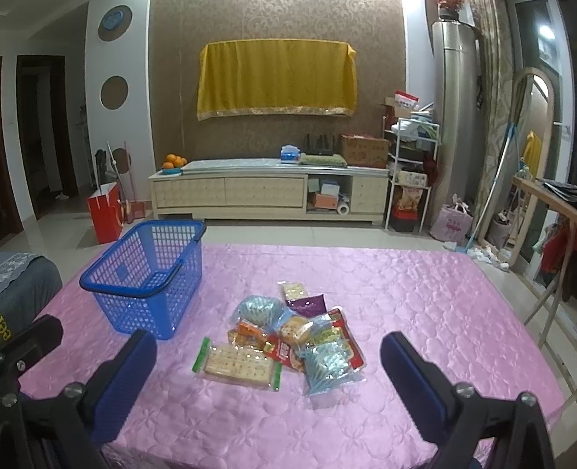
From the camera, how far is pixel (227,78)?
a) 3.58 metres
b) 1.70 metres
b
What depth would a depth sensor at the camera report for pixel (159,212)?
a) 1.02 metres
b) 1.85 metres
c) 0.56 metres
b
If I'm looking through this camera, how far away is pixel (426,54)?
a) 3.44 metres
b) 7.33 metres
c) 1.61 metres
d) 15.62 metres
c
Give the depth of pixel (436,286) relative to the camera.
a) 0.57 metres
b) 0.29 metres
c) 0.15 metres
a
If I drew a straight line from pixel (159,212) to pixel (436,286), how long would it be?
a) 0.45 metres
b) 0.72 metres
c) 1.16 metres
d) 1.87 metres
d
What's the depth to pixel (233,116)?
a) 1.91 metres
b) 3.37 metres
a
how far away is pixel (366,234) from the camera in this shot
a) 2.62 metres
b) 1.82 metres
b
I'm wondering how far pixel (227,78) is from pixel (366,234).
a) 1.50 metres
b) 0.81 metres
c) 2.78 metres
a
